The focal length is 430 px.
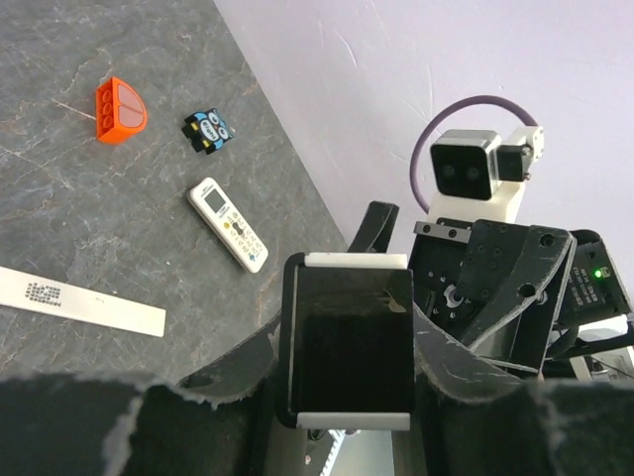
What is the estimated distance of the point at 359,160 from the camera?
810mm

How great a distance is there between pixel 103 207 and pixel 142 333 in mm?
131

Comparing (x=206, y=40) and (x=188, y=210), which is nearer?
(x=188, y=210)

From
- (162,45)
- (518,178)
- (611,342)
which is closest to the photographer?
(518,178)

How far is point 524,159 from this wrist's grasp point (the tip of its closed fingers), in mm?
177

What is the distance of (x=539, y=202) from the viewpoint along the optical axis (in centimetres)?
72.6

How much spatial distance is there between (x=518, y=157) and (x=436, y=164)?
0.053 metres

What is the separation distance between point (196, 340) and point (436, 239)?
0.997 feet

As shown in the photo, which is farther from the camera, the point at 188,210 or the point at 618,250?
the point at 618,250

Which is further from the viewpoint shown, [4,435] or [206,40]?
[206,40]

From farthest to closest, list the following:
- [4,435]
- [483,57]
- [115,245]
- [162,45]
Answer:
[483,57] → [162,45] → [115,245] → [4,435]

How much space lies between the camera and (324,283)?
0.073 metres

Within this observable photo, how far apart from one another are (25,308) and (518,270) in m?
0.363

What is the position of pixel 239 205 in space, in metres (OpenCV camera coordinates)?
(-0.108, -0.045, 0.615)

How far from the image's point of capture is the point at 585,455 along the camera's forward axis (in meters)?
0.031

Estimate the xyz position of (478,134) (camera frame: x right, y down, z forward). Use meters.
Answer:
(0.106, -0.068, 0.271)

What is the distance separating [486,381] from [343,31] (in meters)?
0.762

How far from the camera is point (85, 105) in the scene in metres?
0.467

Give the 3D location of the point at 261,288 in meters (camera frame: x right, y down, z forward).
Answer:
(-0.075, 0.068, 0.595)

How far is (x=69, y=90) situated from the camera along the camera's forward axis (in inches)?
18.00

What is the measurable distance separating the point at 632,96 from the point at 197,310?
0.697 meters

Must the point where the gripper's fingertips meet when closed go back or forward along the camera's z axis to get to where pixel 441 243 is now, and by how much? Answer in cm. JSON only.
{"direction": "forward", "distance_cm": 14.1}

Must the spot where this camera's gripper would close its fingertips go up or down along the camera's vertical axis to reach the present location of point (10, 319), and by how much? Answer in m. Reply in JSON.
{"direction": "down", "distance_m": 0.044}

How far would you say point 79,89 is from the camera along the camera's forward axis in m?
0.468

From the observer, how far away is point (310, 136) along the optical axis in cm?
82.4

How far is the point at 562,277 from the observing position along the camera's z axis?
0.219 metres

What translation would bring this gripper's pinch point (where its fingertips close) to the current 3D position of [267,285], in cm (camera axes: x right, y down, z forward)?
(-7.9, 4.7, 45.9)
